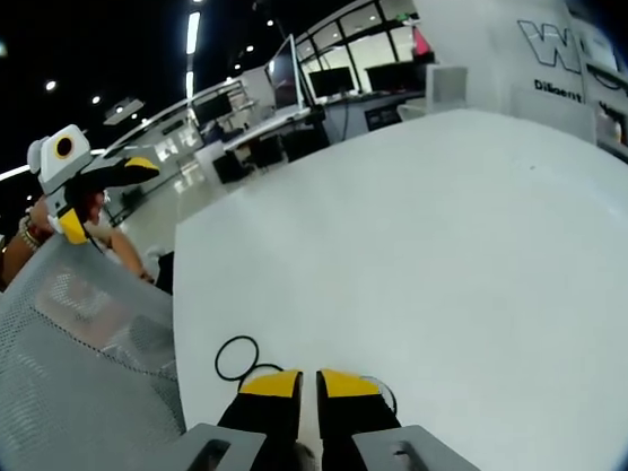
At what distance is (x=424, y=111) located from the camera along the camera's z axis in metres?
1.319

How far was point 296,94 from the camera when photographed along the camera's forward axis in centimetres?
57.7

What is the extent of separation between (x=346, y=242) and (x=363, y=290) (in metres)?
0.075

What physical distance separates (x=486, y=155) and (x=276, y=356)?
48.8 cm

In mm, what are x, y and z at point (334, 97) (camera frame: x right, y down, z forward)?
(240, -1563, 2374)

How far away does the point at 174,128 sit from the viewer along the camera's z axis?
4155 mm

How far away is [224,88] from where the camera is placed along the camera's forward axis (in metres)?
4.230

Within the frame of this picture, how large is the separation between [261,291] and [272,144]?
138.01 inches

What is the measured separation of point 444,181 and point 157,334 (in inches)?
17.56

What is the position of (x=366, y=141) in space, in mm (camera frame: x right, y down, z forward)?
(140, -252, 594)

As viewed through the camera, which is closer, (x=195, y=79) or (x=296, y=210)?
(x=296, y=210)

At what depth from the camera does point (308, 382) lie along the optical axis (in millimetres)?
143

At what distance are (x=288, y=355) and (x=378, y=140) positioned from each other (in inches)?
22.12

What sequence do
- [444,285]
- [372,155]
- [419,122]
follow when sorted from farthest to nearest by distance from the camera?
1. [419,122]
2. [372,155]
3. [444,285]

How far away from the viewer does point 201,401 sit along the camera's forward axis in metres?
0.142

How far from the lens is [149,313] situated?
0.785 ft

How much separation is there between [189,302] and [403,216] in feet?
0.914

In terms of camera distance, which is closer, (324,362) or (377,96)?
(324,362)

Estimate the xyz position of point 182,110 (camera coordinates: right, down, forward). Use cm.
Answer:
(-280.4, -277.5, 408.5)

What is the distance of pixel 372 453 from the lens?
4.1 centimetres

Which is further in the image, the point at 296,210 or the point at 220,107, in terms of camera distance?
the point at 220,107

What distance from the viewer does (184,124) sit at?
4.212 m

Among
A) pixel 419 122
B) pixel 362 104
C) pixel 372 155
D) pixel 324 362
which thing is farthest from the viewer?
pixel 362 104
